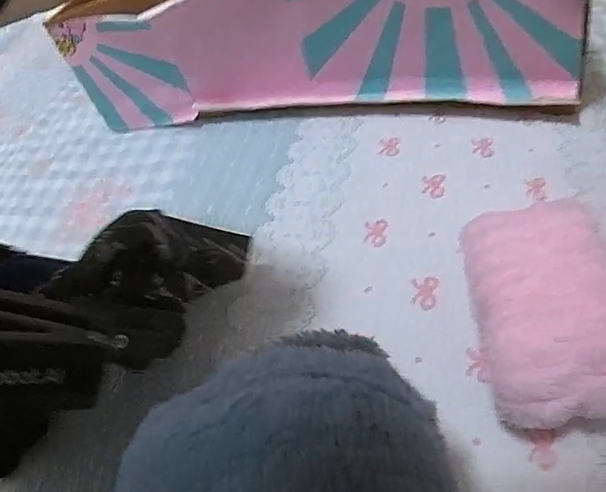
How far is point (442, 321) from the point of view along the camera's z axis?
0.607 feet

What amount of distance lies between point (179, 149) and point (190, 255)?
14.1cm

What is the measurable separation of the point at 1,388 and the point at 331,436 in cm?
7.7

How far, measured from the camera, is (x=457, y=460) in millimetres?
147

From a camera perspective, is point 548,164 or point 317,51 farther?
point 317,51

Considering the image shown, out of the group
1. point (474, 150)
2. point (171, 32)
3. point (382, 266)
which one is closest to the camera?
point (382, 266)

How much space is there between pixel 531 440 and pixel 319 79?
0.216 meters

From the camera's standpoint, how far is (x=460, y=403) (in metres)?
0.161

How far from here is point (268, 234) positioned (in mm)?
238

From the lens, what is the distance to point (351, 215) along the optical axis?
234 mm

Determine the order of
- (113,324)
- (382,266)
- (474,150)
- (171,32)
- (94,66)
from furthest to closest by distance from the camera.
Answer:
(94,66)
(171,32)
(474,150)
(382,266)
(113,324)

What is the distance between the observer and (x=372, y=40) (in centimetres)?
25.3

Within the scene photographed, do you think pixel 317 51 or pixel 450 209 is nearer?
pixel 450 209

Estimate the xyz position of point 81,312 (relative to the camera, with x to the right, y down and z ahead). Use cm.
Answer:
(-6.9, 1.9, 14.8)

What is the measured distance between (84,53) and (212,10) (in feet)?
0.328

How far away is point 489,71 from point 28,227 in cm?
29.0

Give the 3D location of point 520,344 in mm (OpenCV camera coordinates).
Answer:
(64, 26, 138)

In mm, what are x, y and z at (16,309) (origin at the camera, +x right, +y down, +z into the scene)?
(-82, 14, 128)

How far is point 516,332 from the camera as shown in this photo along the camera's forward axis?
140mm

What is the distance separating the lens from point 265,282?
0.218 metres

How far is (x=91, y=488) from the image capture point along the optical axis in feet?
0.547

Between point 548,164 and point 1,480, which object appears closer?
point 1,480

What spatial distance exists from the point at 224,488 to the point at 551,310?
113mm
